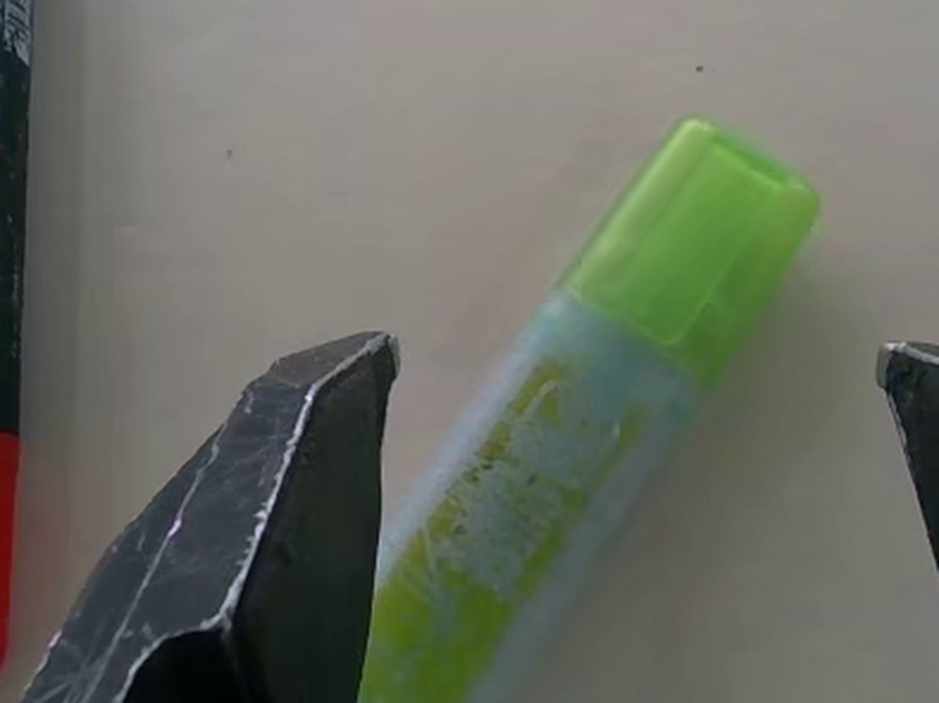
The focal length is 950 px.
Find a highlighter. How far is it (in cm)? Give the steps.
Pixel: (597, 422)
Endpoints: (479, 398), (632, 499)
Span in the image = √((632 - 479)² + (499 - 398)²) = 183 px
Real span ≈ 2.3 cm
Depth = focal length × real span / span in the image = 950 × 2.3 / 183 = 11.9 cm
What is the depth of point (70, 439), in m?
0.121
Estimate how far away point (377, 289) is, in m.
0.131
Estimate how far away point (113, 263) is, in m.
0.128
